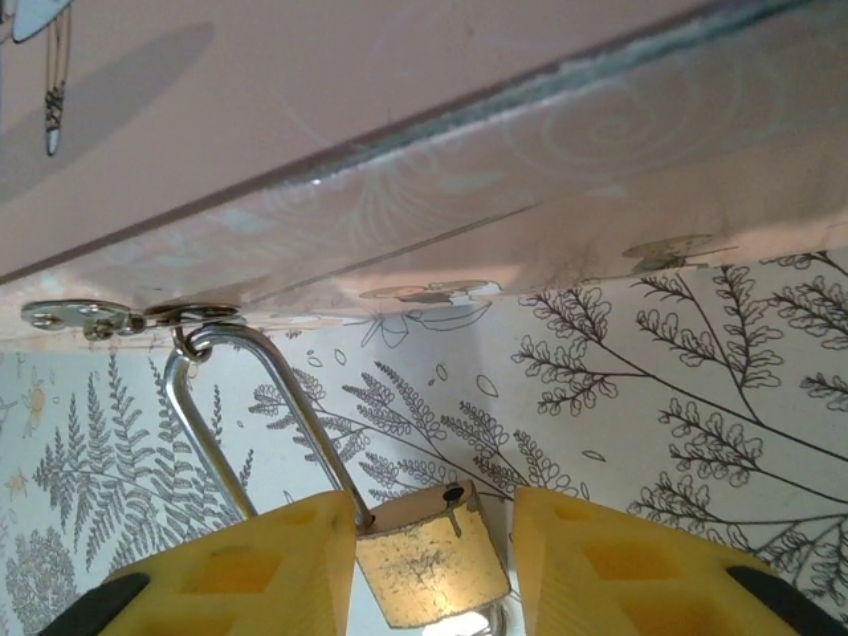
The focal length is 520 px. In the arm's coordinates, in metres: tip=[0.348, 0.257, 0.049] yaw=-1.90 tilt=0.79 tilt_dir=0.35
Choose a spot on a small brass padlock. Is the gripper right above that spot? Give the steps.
Small brass padlock: at (428, 559)
Where the gripper would land: (486, 495)
Offset right in the picture ≈ -0.010 m
Offset up in the picture ≈ -0.013 m
Picture right, in the arm's axes = (cos(yaw), sin(yaw)) = (cos(-1.90), sin(-1.90)) = (-0.323, -0.946)
Picture up, in the arm's axes = (-sin(yaw), cos(yaw)) = (0.946, -0.323)
Move = offset right × picture right + offset up × picture up = -0.010 × (-0.323, -0.946) + (-0.013) × (0.946, -0.323) = (-0.009, 0.014) m
Target = tip + move = (0.348, 0.257) + (-0.009, 0.014) = (0.339, 0.271) m
Distance to move = √((-0.009)² + 0.014²) = 0.017 m
Lined up (within 0.02 m)? 0.017 < 0.02, so yes
